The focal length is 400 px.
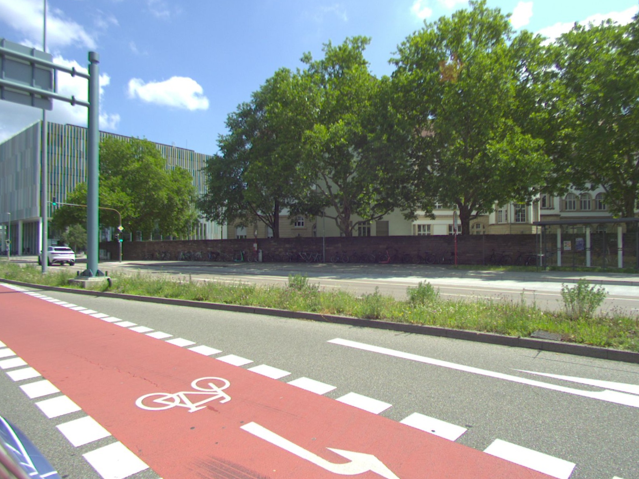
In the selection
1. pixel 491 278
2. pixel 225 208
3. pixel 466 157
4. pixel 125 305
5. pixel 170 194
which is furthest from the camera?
pixel 170 194

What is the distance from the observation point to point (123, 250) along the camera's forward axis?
175ft

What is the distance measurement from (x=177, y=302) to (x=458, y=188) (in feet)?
65.4

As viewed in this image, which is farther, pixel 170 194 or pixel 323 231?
pixel 170 194

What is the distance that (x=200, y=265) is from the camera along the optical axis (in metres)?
37.8

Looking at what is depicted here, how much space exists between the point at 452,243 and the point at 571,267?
9249 mm

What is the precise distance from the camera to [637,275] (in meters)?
17.3

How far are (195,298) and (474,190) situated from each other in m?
26.1

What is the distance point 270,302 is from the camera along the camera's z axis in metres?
8.42

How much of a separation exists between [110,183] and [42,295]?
1703 inches

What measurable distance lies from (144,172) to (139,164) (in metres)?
4.03

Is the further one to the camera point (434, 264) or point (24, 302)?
point (434, 264)

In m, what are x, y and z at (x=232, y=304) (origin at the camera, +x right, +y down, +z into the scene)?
(-1.89, 1.39, 8.95)

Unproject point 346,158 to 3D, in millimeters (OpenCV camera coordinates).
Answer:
(1828, -5181, 26635)

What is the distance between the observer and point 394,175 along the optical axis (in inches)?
1060

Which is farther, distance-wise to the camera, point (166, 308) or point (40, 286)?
point (40, 286)

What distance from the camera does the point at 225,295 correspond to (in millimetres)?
10050

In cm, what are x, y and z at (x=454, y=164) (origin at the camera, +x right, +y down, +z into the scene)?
(952, -515, 2804)

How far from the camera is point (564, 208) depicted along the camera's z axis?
59.9 meters

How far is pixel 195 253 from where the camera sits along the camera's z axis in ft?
146

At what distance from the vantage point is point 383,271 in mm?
24491

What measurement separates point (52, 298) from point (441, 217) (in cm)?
5338

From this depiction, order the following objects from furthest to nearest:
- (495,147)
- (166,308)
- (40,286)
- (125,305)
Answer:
(495,147) → (40,286) → (125,305) → (166,308)
